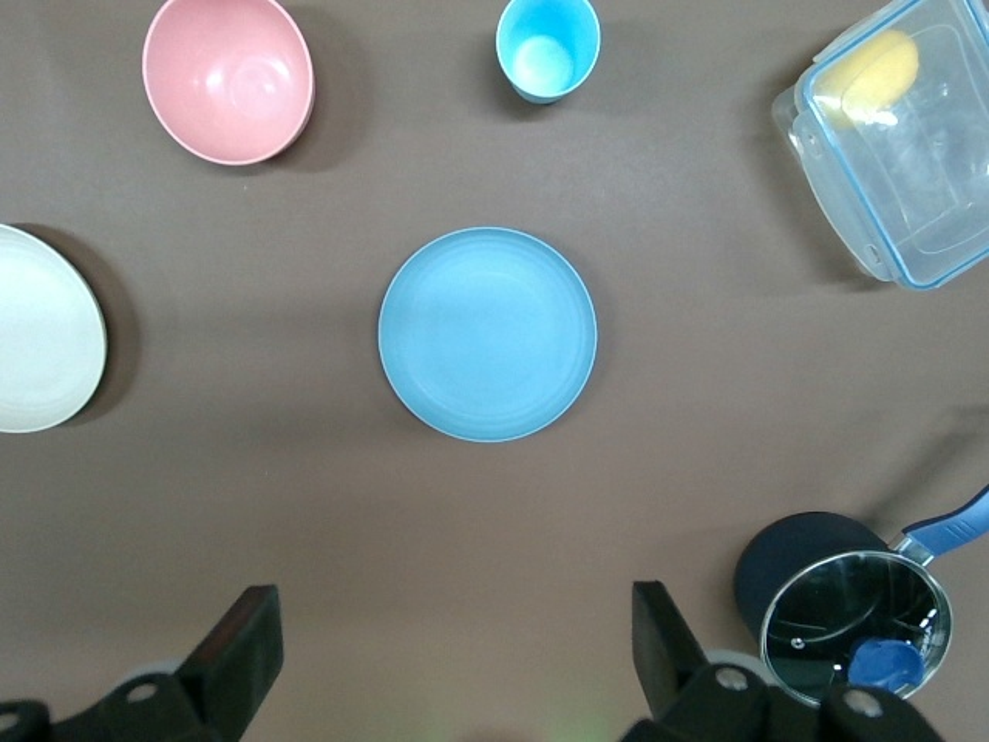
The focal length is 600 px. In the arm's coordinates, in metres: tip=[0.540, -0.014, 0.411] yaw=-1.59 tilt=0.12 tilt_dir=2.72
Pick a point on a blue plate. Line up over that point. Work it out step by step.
Blue plate: at (486, 325)
Going straight down, the gripper lands at: (502, 338)
Gap right in the image ≈ -0.015 m
Gap up in the image ≈ 0.014 m
Image right, in the arm's axes = (cos(yaw), sin(yaw)) = (cos(-1.59), sin(-1.59)) = (-0.019, -1.000)
Image up, in the arm's axes = (-sin(yaw), cos(yaw)) = (1.000, -0.019)
Move = gap right × image right + gap up × image up = -0.015 × (-0.019, -1.000) + 0.014 × (1.000, -0.019) = (0.014, 0.015) m
New position = tip + move = (0.540, -0.014) + (0.014, 0.015) = (0.554, 0.001) m
Distance to move = √(0.014² + 0.015²) = 0.021 m
Lined up already (within 0.02 m)? 0.021 ≥ 0.02, so no
